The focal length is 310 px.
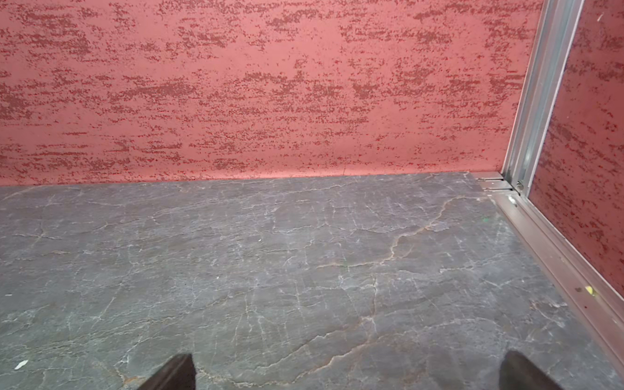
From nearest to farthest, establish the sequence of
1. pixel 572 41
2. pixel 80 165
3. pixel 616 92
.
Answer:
pixel 616 92, pixel 572 41, pixel 80 165

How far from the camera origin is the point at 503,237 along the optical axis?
0.332 metres

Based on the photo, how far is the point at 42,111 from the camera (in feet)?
1.627

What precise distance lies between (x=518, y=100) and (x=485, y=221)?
210mm

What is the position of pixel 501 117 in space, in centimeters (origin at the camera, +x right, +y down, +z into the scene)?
(29.2, -11.1, 45.6)

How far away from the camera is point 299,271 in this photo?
320mm

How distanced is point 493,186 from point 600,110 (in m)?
0.158

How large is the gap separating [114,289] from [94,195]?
8.46 inches

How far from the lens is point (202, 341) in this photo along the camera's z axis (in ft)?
0.869

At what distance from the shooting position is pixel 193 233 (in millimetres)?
390

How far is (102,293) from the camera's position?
1.056 ft

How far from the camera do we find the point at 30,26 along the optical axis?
441mm

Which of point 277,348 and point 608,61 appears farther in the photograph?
point 608,61

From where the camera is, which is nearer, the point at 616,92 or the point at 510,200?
the point at 616,92

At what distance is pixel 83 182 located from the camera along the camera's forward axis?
1.813 ft

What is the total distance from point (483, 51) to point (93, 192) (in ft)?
1.946

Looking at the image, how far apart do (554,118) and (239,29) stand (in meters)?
0.445

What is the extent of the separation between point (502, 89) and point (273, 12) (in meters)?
0.338

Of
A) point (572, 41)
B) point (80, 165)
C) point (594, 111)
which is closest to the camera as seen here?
point (594, 111)

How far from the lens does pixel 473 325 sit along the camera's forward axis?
0.812 ft

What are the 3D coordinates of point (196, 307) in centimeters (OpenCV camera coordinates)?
(-10.3, 9.5, 29.5)

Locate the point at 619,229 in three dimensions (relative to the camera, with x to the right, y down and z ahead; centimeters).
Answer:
(33.6, 3.6, 31.1)
